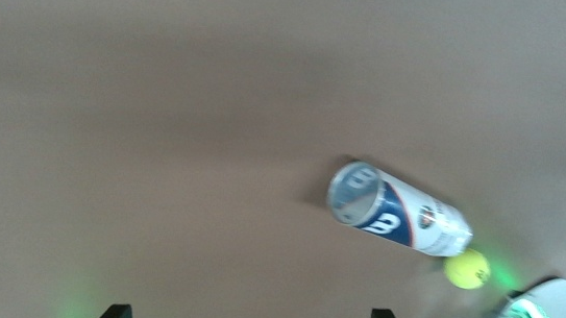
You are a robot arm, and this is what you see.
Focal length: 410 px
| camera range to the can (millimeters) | 459 |
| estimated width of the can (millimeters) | 70 |
